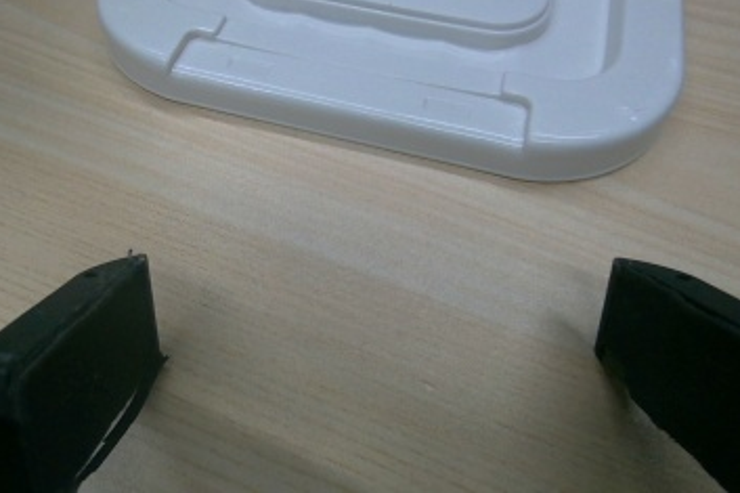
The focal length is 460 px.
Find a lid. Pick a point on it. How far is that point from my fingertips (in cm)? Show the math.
Where the fingertips would meet: at (370, 267), depth ≈ 11.2 cm
Lid: at (395, 53), depth ≈ 13.0 cm
Ahead = object depth - fingertip depth = 13.0 - 11.2 = 1.8 cm
Right of the fingertips ≈ 0.8 cm
Down from the fingertips ≈ -6.0 cm
Distance = √(ahead² + right² + down²) = √(1.8² + 0.8² + (-6.0)²) = 6.3 cm
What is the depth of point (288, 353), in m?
0.096
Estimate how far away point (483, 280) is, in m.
0.104
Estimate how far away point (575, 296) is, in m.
0.102
